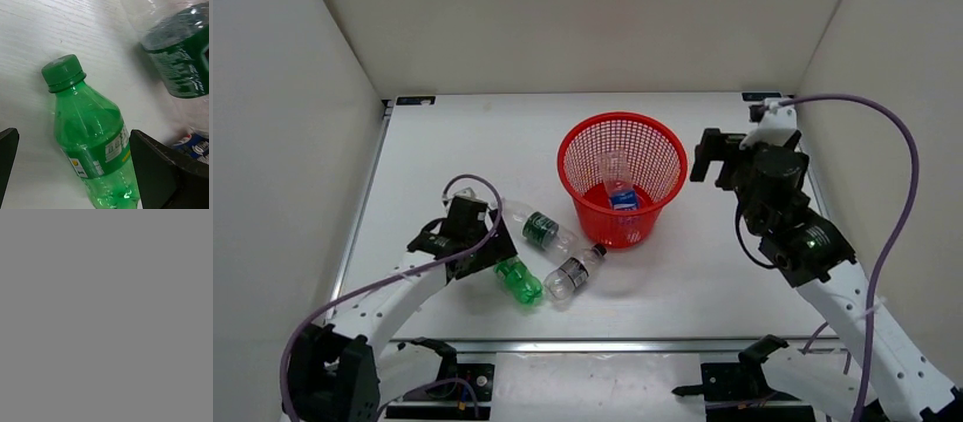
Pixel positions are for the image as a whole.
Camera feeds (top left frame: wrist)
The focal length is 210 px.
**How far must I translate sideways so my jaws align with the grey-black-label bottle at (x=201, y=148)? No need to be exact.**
That's 0.13 m to the right.

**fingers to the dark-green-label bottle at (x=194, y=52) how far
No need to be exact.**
Close to 0.11 m.

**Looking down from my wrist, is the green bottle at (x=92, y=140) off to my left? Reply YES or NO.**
NO

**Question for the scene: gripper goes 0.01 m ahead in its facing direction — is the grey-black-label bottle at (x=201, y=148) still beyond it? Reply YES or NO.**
YES

